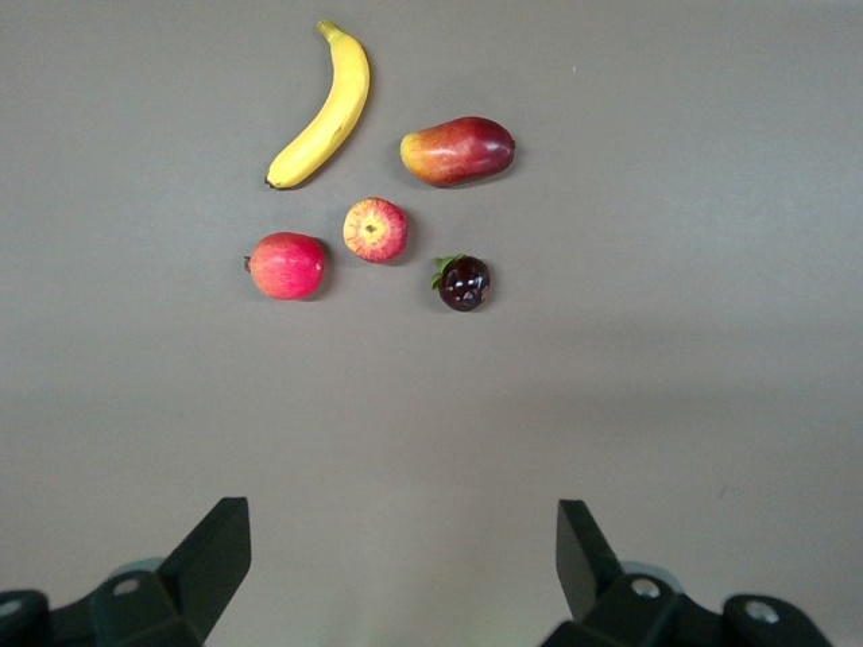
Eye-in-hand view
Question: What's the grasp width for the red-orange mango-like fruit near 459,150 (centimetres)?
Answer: 6.3 cm

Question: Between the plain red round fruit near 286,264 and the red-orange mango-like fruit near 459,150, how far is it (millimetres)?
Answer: 218 mm

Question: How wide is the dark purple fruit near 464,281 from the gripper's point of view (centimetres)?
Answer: 5.6 cm

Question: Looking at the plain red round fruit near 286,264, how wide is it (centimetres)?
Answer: 8.3 cm

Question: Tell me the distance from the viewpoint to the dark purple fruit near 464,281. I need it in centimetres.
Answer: 56.5 cm

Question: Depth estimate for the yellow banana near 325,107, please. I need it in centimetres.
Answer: 56.5 cm

